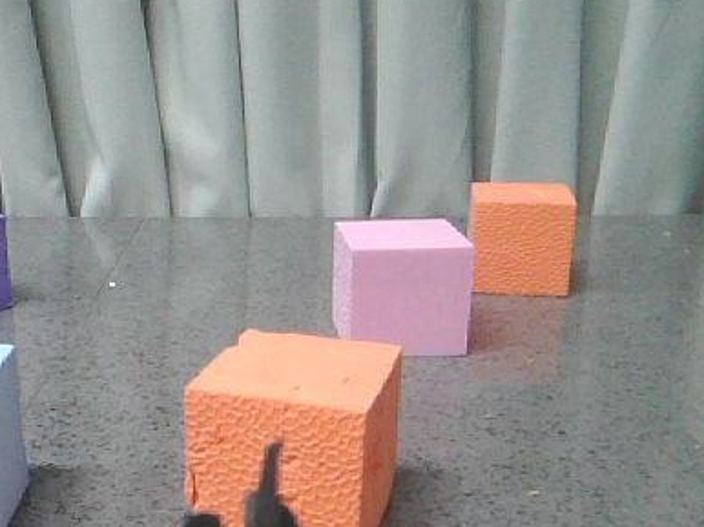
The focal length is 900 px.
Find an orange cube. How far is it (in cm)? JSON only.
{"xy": [518, 221], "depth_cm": 54.5}
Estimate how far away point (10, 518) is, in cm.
32.3
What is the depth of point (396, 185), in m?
0.77
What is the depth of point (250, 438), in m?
0.28
